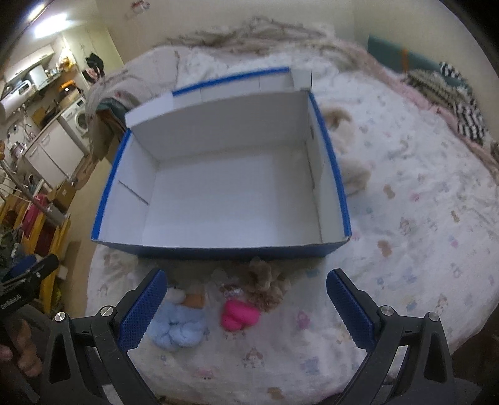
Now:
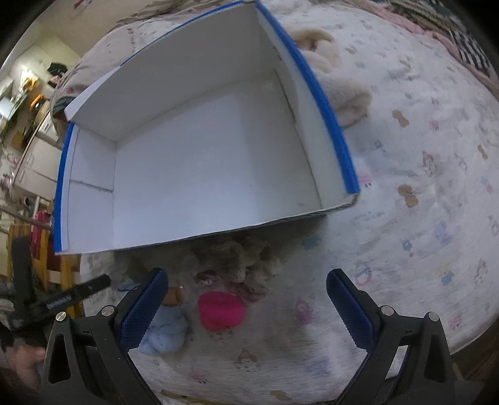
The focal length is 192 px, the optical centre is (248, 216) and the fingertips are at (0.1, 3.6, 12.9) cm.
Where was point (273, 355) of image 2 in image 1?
[275, 354]
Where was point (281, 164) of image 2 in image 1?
[298, 215]
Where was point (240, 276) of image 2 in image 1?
[267, 285]
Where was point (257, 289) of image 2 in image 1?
[275, 298]
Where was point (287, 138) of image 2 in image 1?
[306, 198]
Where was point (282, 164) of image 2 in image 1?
[299, 215]
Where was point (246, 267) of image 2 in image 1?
[270, 280]
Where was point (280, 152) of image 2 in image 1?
[299, 207]
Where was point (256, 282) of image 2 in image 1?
[275, 292]
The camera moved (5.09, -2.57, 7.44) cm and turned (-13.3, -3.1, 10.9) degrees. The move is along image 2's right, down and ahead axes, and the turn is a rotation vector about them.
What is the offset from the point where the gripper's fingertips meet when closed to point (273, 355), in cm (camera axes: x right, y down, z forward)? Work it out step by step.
Match in image 1: (275, 354)
Lens distortion: large, but it mostly cancels out here
Corrected for the turn = (275, 354) rotated by (13.3, 3.1, -10.9) degrees = (301, 289)
Disparity in y = 289 - 355 = -66 px
Pixels from centre = 289 - 216 = 73 px
Depth = (focal length * move down - pixels from centre * move ahead) / disparity = (192 * (-2.57) - 73 * 7.44) / (-66) = (-493.44 - 543.12) / (-66) = -1036.56 / (-66) = 15.7 cm
Right of the camera ~ 2.5 cm
Down from the camera ~ 14.2 cm
From the fingertips = (right, down, depth) - fingertips = (2.5, 14.2, 15.7) - (0.1, 3.6, 12.9) = (2.4, 10.6, 2.8) cm
If I closed now, would that point be between the fingertips? no
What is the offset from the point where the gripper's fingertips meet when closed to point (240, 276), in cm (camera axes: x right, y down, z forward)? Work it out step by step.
Match in image 1: (267, 285)
Lens distortion: small
Corrected for the turn = (267, 285) rotated by (13.3, 3.1, -10.9) degrees = (284, 233)
Disparity in x = 284 - 240 = 44 px
Pixels from centre = 284 - 248 = 36 px
Depth = (focal length * move right - pixels from centre * move ahead) / disparity = (192 * 5.09 - 36 * 7.44) / 44 = (977.28 - 267.84) / 44 = 709.44 / 44 = 16.1 cm
Right of the camera ~ -0.6 cm
Down from the camera ~ 5.2 cm
From the fingertips = (right, down, depth) - fingertips = (-0.6, 5.2, 16.1) - (0.1, 3.6, 12.9) = (-0.7, 1.6, 3.2) cm
If I closed now, would that point be between the fingertips? no
